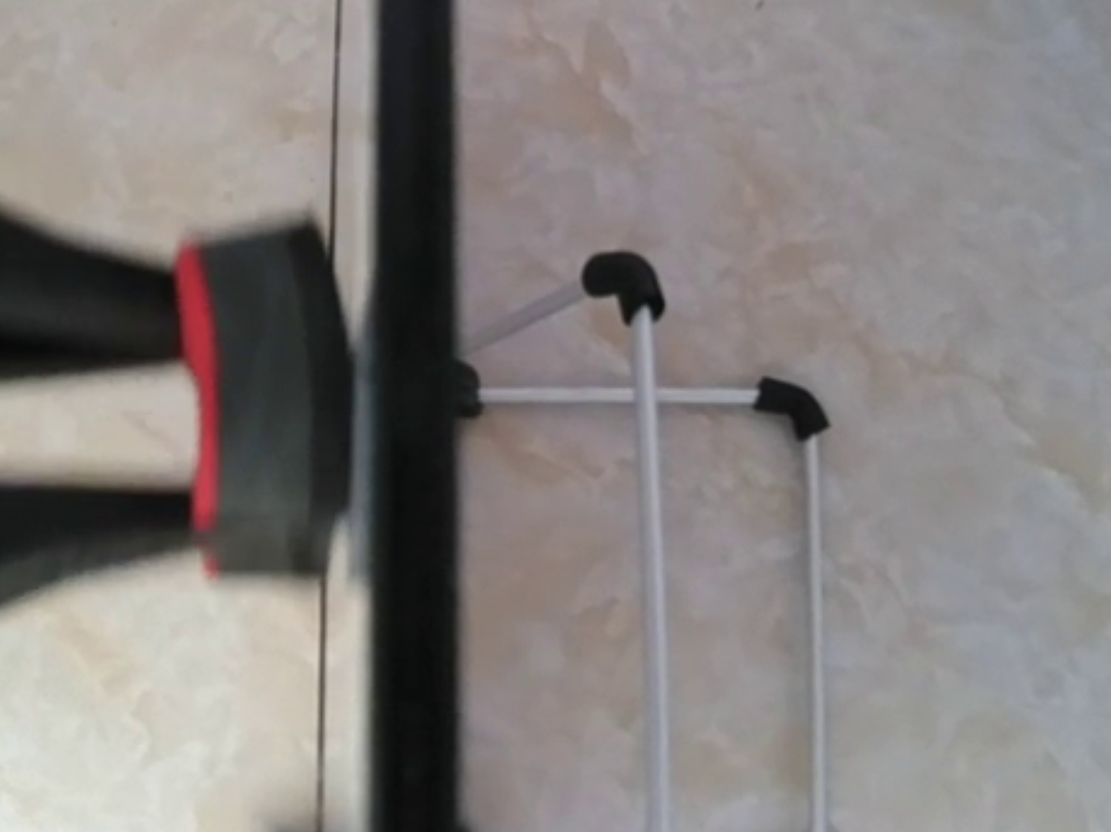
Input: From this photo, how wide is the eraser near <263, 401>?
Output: It's about 18 mm across.
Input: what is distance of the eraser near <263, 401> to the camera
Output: The eraser near <263, 401> sits about 141 mm away.
